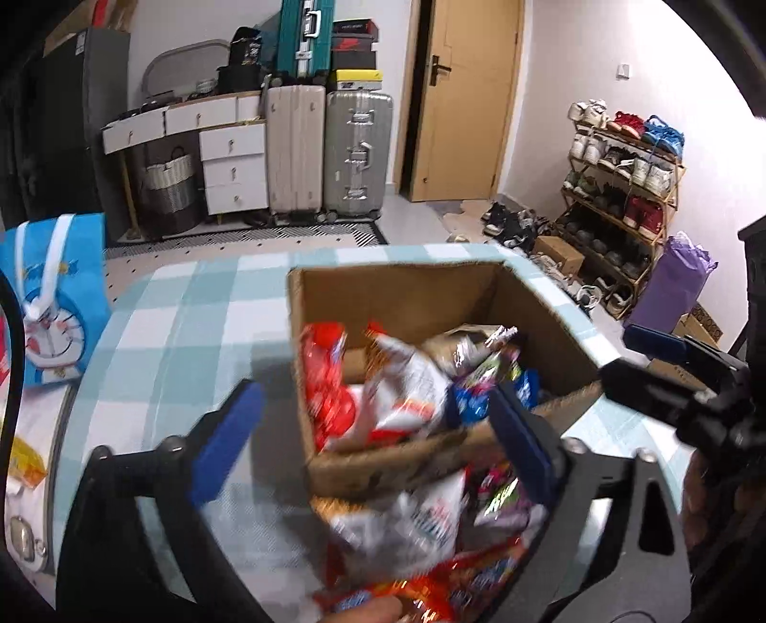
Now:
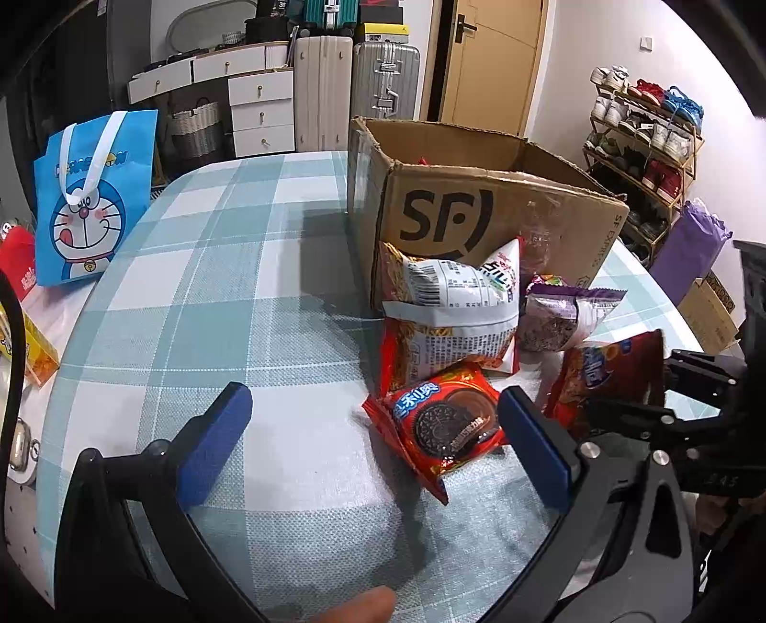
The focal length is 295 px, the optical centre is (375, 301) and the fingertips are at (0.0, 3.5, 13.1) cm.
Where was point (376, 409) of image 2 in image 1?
[319, 604]
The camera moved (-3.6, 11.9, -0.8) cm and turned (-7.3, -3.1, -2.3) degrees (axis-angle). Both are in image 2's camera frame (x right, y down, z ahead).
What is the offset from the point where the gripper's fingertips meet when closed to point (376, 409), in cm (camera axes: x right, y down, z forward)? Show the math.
Match in image 1: (319, 604)
Lens distortion: too large to triangulate
Depth ≈ 13.6 cm
Right of the camera ≈ 0.0 cm
Down from the camera ≈ 5.2 cm
Offset = (right, down, depth) - fingertips = (0.0, 5.2, 13.6) - (0.0, 3.5, 13.1) = (0.0, 1.7, 0.5) cm
If I closed now, would that point be between the fingertips? no
